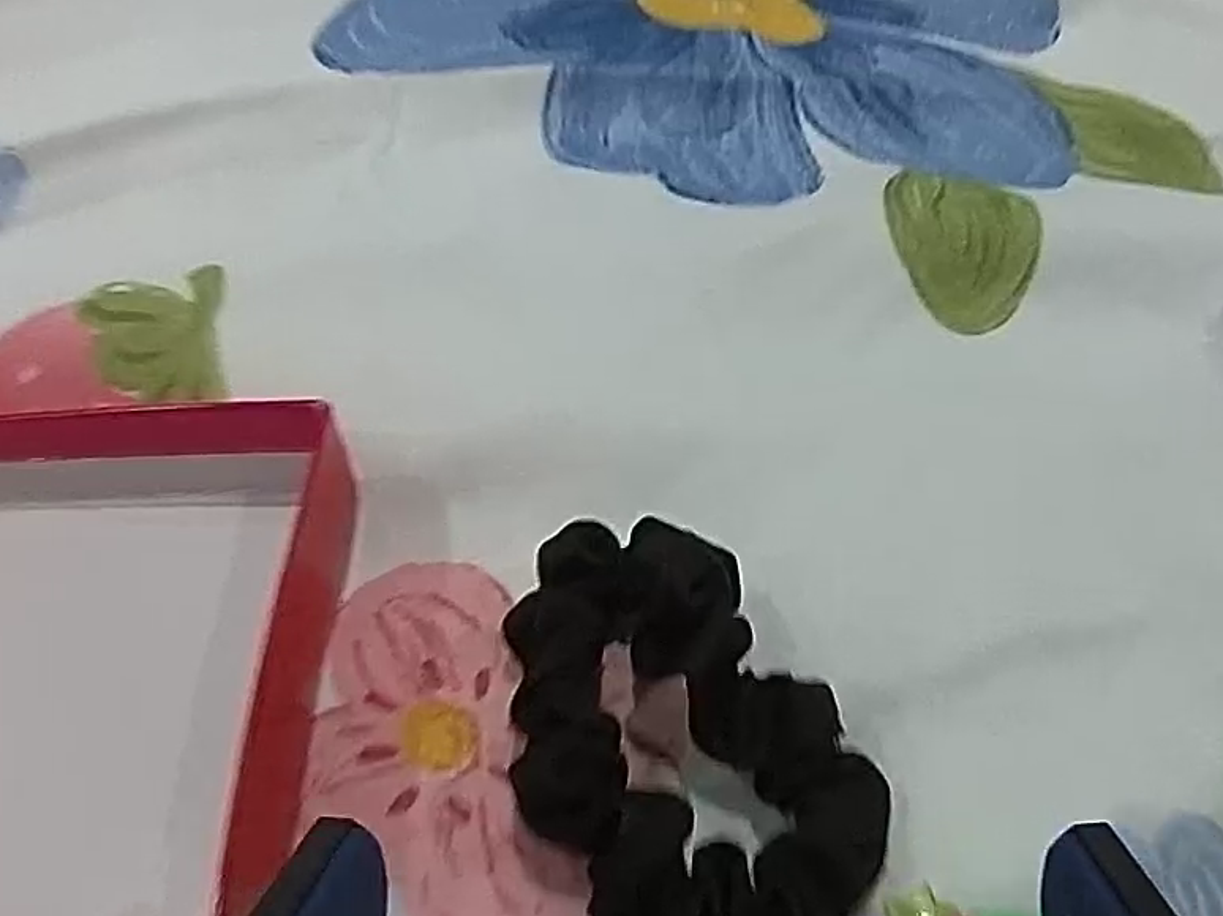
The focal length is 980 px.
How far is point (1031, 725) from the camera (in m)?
0.190
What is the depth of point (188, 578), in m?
0.189
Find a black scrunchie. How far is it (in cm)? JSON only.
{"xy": [666, 594], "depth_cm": 17.2}
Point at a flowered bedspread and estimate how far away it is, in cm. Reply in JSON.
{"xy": [745, 38], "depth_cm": 30.3}
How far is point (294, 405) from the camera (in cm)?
18.4
